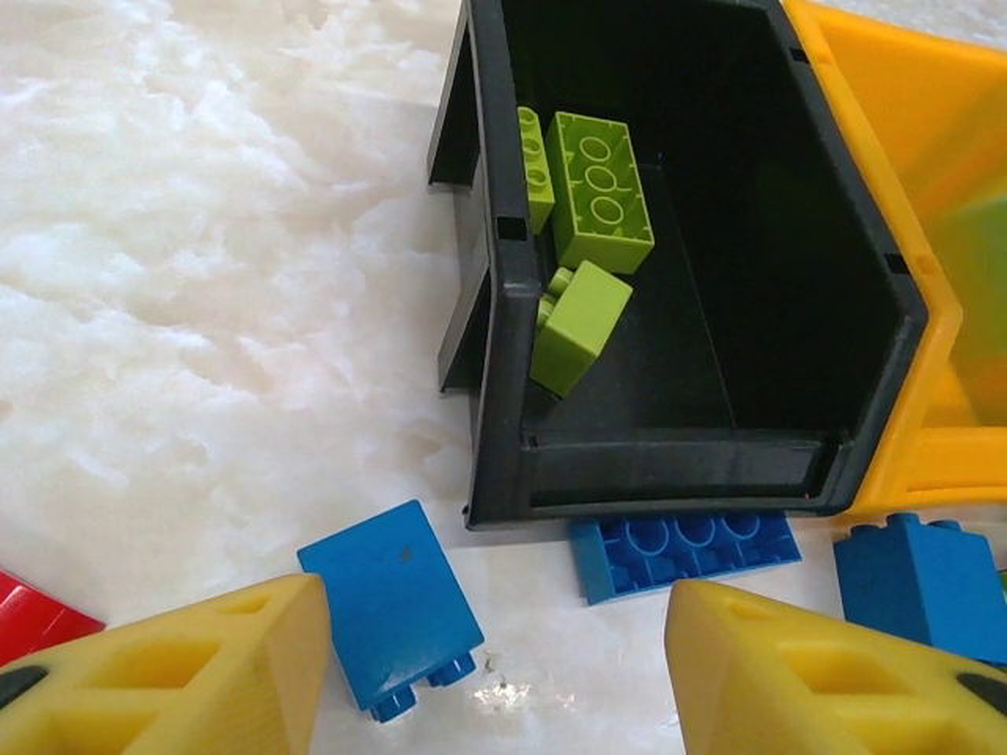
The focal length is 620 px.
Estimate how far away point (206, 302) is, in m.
0.201
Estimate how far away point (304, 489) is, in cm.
18.2
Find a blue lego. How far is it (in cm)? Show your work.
Location: (403, 622)
Edges: (357, 526), (423, 677)
Span in pixels = sqrt((423 - 357)^2 + (677 - 526)^2) = 165 px
Real span: about 3.8 cm
Depth = focal length * real span / span in pixels = 620 * 3.8 / 165 = 14.3 cm
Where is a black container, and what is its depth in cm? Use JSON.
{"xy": [746, 378], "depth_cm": 22.2}
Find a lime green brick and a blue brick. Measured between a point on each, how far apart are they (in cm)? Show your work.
Lime green brick: pixel (582, 305), depth: about 19.4 cm
Blue brick: pixel (627, 557), depth: about 17.8 cm
Gap in the image plane: about 7.5 cm
Depth gap = 19.4 - 17.8 = 1.6 cm
Distance = sqrt(gap in the image plane^2 + depth gap^2) = sqrt(7.5^2 + 1.6^2) = 7.7 cm
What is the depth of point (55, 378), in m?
0.178
